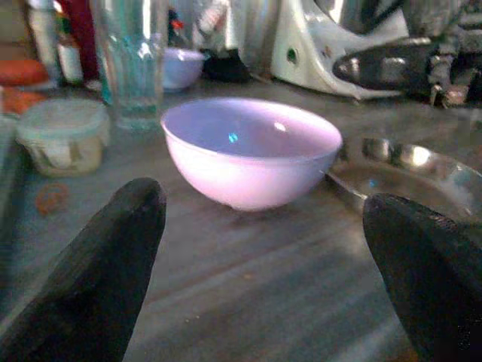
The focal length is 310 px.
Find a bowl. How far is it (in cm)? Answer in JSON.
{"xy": [272, 147], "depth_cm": 29.8}
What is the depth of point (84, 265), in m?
0.058
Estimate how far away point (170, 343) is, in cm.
13.9
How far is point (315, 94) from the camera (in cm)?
62.6
